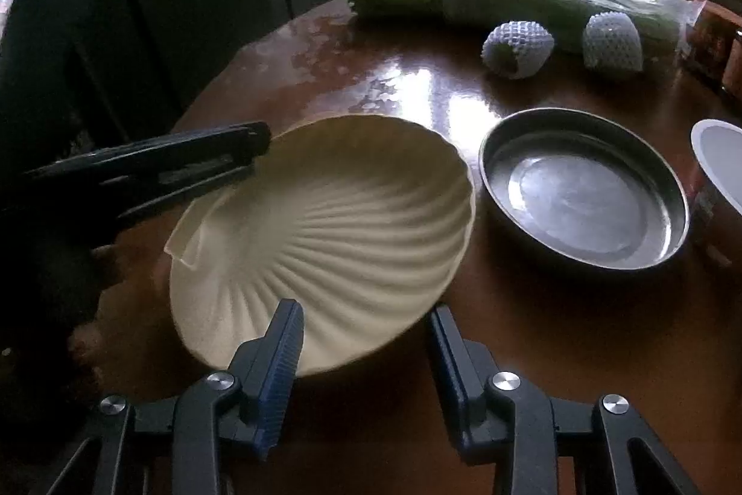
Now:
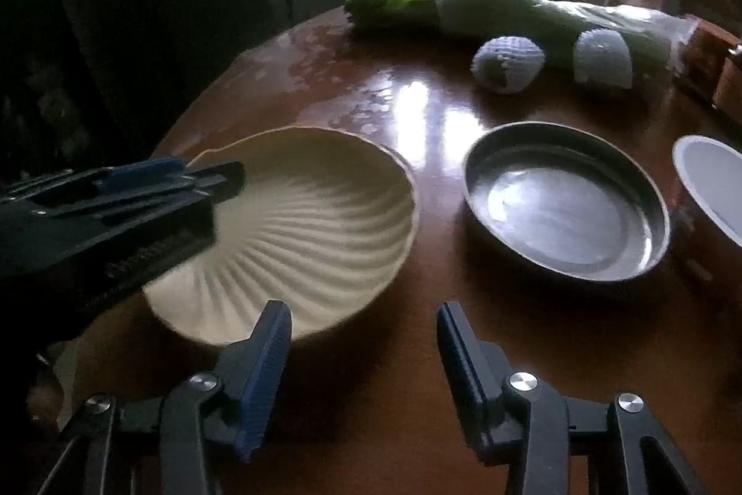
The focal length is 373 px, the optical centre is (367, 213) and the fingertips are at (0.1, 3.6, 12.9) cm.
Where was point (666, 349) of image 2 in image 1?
[687, 338]
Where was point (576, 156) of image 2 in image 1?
[592, 142]
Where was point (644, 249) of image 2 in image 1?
[664, 236]
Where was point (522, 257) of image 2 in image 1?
[545, 246]
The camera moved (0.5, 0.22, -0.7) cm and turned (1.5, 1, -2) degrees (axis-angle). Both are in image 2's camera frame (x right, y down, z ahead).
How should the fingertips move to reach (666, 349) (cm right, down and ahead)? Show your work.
Same point in image 1: (687, 338)
Lens distortion: too large to triangulate
Estimated depth ~ 14.0 cm
Right of the camera ~ 15.8 cm
Down from the camera ~ 7.2 cm
From the fingertips = (right, down, depth) - fingertips = (15.8, 7.2, 14.0) - (0.1, 3.6, 12.9) = (15.7, 3.6, 1.1) cm
Is that point where the fingertips would close? no
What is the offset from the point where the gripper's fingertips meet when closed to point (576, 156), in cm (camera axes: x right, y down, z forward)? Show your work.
Same point in image 1: (592, 142)
Lens distortion: too large to triangulate
Estimated depth ~ 23.9 cm
Right of the camera ~ 15.2 cm
Down from the camera ~ -4.1 cm
From the fingertips = (right, down, depth) - fingertips = (15.2, -4.1, 23.9) - (0.1, 3.6, 12.9) = (15.1, -7.7, 11.0) cm
Is that point where the fingertips would close? no
